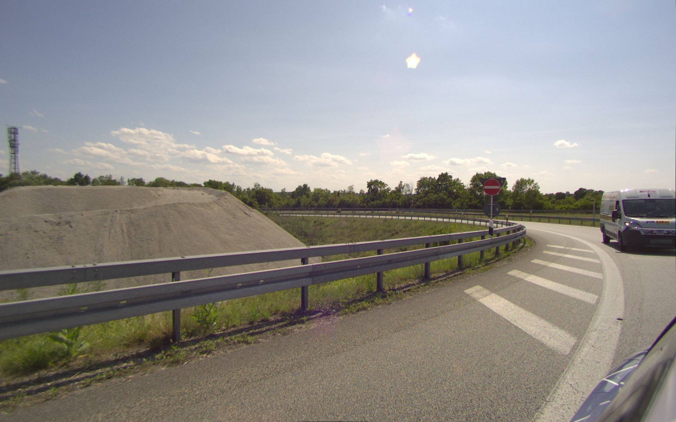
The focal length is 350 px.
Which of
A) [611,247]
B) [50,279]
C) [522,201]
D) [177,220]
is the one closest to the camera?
[611,247]

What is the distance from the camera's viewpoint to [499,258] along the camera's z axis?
11.8 metres

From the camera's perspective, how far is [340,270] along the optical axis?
3937 cm

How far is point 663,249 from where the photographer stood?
13366 mm

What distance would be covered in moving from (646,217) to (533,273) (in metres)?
8.27

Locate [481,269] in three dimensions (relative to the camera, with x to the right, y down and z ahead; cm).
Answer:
(394, 160, 933)

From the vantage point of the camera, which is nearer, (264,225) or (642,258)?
(642,258)

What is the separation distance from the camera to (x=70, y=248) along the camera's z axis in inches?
1106

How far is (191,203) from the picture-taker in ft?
121

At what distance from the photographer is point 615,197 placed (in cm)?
1575

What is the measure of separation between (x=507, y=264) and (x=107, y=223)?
3300 centimetres

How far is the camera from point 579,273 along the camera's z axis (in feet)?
28.2

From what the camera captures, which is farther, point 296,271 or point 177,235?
point 296,271

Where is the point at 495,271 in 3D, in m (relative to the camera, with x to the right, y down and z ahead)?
(4.20, 1.61, 9.06)

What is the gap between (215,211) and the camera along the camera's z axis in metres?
38.6

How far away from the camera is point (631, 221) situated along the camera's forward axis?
13.6m

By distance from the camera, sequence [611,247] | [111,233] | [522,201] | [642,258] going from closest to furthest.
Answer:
[642,258] → [611,247] → [111,233] → [522,201]

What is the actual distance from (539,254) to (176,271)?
26.4 meters

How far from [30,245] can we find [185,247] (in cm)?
1119

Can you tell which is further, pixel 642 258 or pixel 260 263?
pixel 260 263

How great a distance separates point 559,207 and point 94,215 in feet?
256

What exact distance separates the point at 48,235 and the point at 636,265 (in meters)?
36.9

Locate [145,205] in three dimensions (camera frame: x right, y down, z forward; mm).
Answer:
(-21953, -135, 40800)
